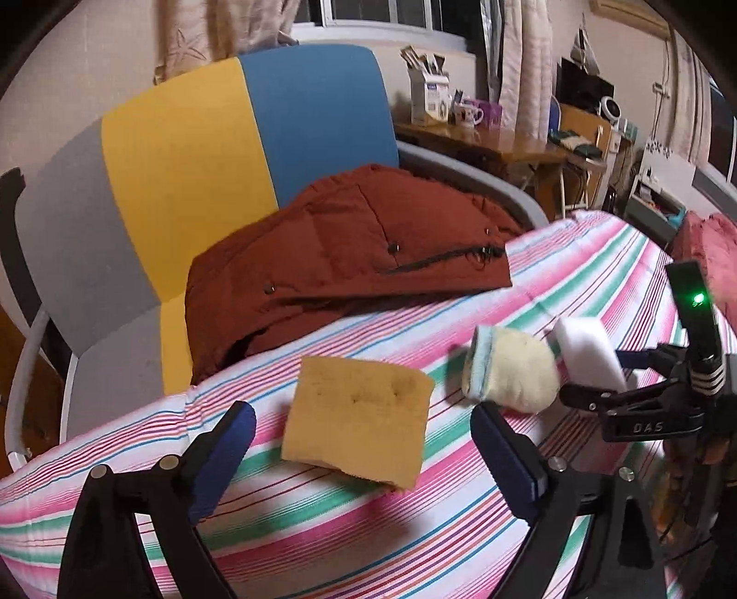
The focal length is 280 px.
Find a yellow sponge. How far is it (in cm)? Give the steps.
Position in the image: (357, 422)
Opposite edges: (292, 399), (425, 434)
Span in the image = √((425 - 292)² + (434 - 399)²) = 138 px
True span ≈ 6.5 cm
Depth = focal length × true span / span in the image = 280 × 6.5 / 138 = 13.2 cm
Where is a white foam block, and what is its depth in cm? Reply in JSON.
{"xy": [587, 353], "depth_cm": 19.5}
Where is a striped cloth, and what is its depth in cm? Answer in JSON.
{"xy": [323, 530], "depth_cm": 14.3}
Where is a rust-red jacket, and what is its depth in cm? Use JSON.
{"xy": [350, 258], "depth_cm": 26.4}
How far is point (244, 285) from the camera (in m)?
0.280
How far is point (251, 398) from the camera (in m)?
0.211
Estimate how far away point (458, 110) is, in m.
0.865
